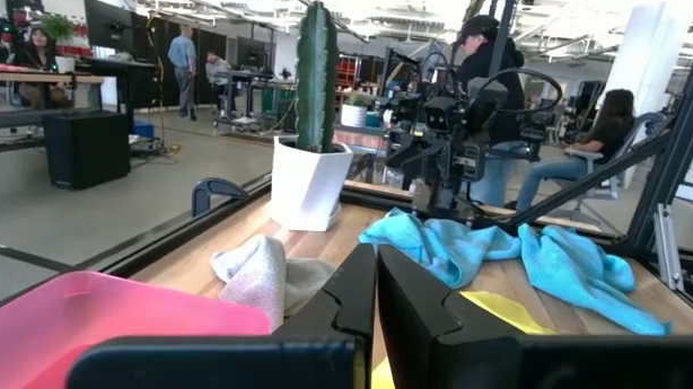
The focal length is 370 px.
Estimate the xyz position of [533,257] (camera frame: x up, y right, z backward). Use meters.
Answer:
(-0.103, 0.304, -0.589)

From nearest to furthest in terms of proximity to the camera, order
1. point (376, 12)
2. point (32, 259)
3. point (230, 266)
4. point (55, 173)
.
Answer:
point (230, 266), point (32, 259), point (55, 173), point (376, 12)

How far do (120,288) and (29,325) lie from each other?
6.3cm

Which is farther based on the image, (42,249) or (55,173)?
(55,173)

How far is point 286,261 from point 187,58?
199.19 inches

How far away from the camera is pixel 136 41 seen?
13.742 ft

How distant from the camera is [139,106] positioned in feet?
14.40

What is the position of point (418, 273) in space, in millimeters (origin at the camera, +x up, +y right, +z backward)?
(-18, 16, -83)

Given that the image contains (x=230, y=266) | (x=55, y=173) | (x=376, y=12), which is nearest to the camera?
(x=230, y=266)

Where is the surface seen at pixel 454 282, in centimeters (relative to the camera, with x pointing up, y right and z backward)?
(-12.6, 15.4, -51.9)

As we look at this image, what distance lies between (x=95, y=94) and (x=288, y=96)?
2.34m

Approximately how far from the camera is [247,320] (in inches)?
12.34

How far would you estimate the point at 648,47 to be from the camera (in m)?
3.27

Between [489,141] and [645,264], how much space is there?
1.324ft

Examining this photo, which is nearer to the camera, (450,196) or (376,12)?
(450,196)

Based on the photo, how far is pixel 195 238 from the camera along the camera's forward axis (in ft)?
1.80

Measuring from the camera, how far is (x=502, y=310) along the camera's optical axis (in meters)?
0.42

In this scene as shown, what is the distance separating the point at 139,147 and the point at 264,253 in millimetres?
4317

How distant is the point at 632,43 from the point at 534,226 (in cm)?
378.5

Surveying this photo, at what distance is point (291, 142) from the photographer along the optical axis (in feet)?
2.08

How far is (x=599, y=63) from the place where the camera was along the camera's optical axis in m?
4.30

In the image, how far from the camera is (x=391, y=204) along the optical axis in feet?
2.54

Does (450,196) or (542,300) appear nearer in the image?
(542,300)
